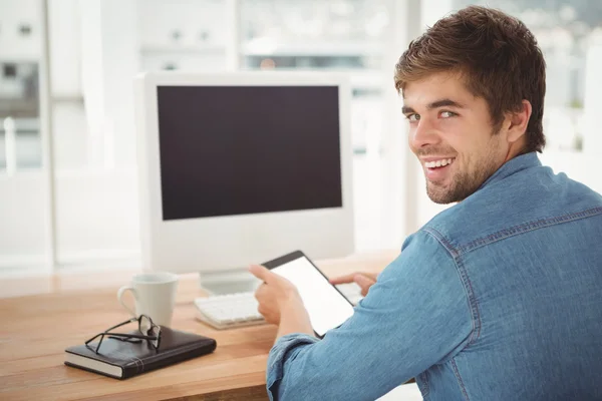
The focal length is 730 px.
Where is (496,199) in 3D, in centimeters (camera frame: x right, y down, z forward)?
(29, 0, 107)

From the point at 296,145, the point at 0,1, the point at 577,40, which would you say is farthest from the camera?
the point at 0,1

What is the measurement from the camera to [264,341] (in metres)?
1.49

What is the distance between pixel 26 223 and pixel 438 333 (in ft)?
10.4

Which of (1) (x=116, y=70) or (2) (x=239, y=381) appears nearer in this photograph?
(2) (x=239, y=381)

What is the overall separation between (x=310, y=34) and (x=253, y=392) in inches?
115

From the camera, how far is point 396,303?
103 cm

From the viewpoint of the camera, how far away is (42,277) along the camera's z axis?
6.97ft

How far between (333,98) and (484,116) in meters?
0.85

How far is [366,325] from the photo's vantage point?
41.8 inches

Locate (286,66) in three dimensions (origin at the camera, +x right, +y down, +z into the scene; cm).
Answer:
(-8, -72, 391)

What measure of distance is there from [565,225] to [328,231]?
96 centimetres

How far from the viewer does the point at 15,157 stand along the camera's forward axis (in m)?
3.78

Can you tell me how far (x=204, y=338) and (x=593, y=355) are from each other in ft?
2.36

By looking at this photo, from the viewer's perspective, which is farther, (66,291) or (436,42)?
(66,291)

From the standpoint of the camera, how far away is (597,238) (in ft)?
3.59

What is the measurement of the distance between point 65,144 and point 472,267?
10.7 feet

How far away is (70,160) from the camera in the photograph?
3906 mm

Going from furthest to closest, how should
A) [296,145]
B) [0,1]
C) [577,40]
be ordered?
[0,1]
[577,40]
[296,145]

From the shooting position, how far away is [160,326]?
145 cm

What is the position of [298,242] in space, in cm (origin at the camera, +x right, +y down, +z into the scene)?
(-1, 11, 194)

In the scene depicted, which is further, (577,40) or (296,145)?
(577,40)

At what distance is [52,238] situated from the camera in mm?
3441
